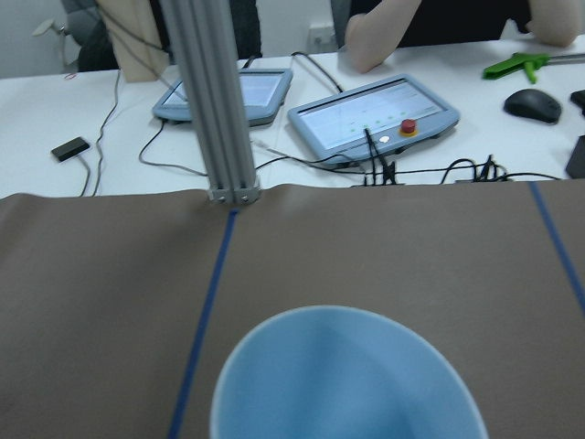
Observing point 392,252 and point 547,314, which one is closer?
point 547,314

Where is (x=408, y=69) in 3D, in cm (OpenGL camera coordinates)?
(28.4, 36.5, -103.9)

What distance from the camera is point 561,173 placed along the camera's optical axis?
723 mm

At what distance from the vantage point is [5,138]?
3.355ft

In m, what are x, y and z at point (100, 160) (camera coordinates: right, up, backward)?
(-0.415, 0.124, -0.908)

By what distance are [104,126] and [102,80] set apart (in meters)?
0.265

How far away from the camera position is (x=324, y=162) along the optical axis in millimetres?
778

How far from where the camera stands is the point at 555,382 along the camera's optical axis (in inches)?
14.79

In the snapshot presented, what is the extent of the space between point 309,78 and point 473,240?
69.3 cm

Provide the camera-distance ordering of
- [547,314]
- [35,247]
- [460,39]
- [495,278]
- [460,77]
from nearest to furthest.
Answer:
[547,314] < [495,278] < [35,247] < [460,77] < [460,39]

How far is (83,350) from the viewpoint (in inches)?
17.85

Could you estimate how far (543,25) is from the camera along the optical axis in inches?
39.12

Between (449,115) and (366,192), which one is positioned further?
(449,115)

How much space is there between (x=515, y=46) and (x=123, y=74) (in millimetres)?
1026

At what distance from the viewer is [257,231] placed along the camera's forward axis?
0.552 metres

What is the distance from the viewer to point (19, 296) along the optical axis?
52.0cm

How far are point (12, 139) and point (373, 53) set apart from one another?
0.894 meters

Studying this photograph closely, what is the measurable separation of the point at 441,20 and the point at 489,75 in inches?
8.59

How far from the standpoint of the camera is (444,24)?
3.559 ft

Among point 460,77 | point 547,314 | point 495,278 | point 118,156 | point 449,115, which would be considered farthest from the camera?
point 460,77

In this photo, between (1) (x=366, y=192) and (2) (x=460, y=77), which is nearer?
(1) (x=366, y=192)

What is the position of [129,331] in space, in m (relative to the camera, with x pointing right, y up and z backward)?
(-0.180, -0.125, -0.465)

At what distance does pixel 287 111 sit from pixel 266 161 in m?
0.182
